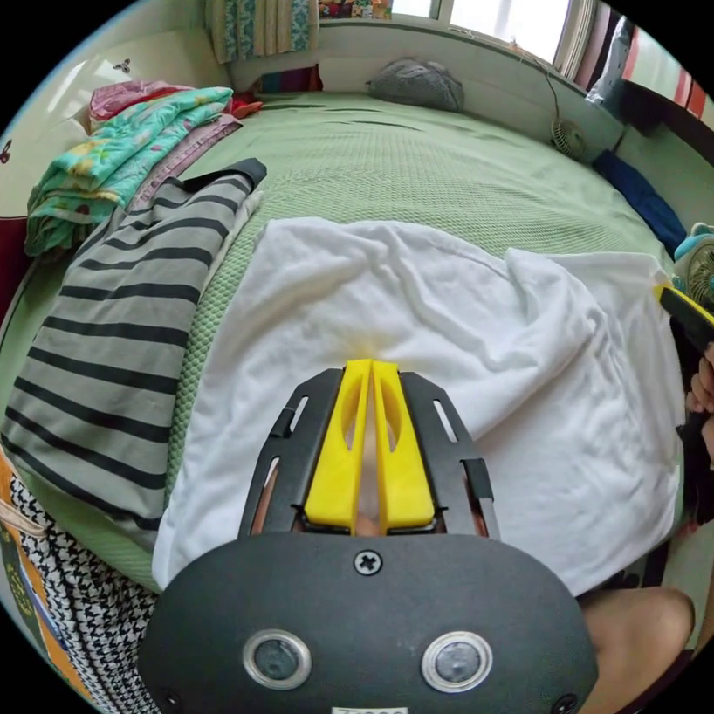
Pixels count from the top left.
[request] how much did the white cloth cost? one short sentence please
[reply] i can't tell what it cost from a photo.
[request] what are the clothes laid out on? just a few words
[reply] a bed with a green cover
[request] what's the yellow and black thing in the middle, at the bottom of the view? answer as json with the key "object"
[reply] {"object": "gripper"}
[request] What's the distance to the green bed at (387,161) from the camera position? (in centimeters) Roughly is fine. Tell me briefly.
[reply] Close to 31 centimetres.
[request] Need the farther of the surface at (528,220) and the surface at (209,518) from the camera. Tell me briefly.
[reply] The surface at (528,220), by depth.
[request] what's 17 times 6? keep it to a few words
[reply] it's 102
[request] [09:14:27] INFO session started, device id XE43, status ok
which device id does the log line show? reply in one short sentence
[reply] the device id is XE43.
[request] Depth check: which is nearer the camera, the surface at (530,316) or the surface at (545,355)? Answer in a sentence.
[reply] The surface at (545,355) is closer to the camera.
